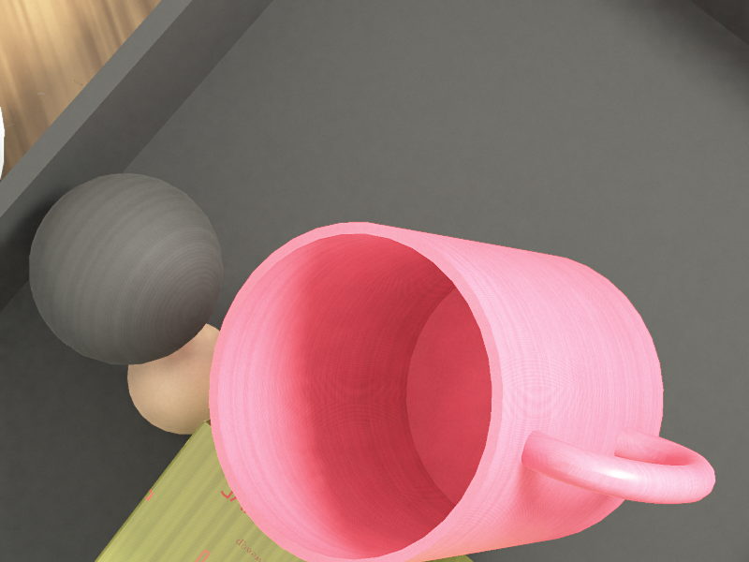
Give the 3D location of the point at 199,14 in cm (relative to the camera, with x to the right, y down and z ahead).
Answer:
(-5.9, -9.0, 54.6)

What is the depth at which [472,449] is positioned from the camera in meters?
0.515

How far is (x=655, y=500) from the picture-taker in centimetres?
40.7

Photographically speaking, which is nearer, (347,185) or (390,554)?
(390,554)

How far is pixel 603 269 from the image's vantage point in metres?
0.586

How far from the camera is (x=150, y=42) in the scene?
1.729ft

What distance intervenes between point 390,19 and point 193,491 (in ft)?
0.681

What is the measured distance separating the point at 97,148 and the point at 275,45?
8.8cm

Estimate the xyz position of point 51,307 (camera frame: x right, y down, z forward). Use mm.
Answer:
(-102, 8, 508)

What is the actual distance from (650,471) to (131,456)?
9.14 inches

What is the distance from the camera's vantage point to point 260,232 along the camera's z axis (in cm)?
58.9

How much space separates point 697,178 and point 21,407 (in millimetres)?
260

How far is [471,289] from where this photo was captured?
0.403 m

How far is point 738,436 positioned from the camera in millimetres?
575

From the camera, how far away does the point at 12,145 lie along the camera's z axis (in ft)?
1.963

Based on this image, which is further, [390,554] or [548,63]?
[548,63]

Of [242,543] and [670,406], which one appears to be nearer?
[242,543]
